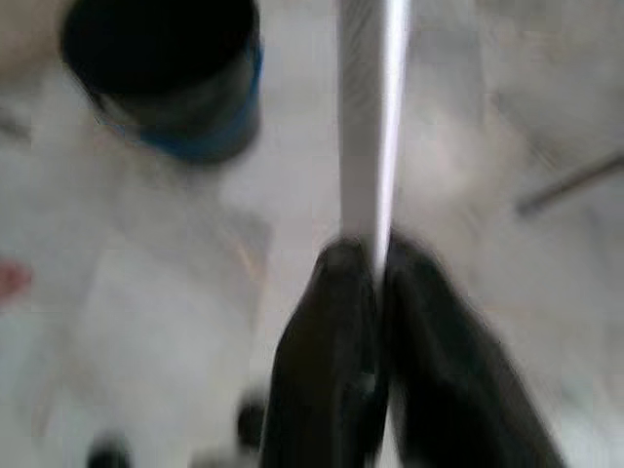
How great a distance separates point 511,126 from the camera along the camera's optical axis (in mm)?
864

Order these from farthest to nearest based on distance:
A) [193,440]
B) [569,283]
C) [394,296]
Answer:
[569,283], [193,440], [394,296]

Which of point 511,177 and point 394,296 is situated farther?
point 511,177

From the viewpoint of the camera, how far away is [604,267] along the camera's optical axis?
82.3 cm

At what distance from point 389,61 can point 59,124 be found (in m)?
0.998

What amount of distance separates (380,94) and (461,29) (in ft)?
3.291

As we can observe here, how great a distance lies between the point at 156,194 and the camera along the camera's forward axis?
815 mm

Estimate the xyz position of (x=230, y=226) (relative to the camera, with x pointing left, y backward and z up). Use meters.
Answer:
(0.156, -0.778, 0.007)

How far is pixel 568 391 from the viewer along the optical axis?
725 millimetres

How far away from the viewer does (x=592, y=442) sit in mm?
691

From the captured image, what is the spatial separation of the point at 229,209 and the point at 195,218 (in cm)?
7.1

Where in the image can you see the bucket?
(185, 127)

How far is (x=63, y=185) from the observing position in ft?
2.757

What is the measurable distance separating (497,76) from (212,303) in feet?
2.591

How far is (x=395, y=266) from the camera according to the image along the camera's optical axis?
0.074 m

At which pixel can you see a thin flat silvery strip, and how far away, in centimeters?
(370, 117), 7.7 centimeters

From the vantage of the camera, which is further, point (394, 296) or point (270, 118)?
point (270, 118)

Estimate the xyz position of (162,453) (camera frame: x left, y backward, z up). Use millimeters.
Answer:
(251, -671, -380)

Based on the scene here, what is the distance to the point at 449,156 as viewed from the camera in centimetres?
84.6
